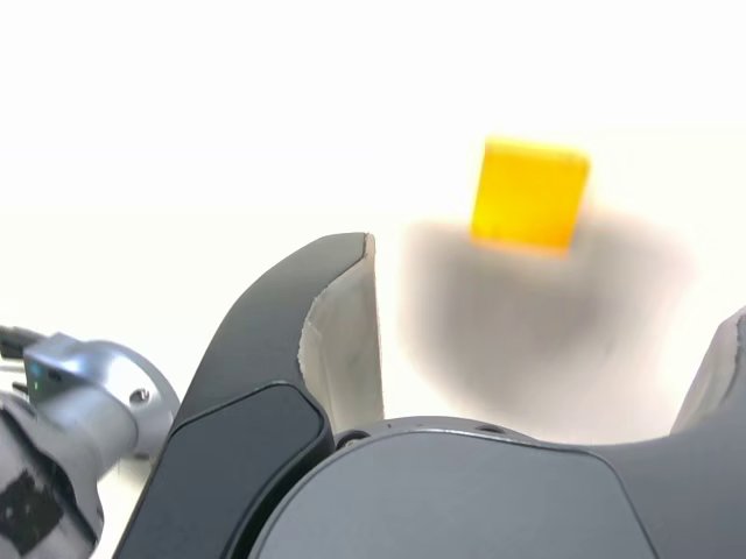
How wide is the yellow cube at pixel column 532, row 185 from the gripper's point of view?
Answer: 4.8 cm
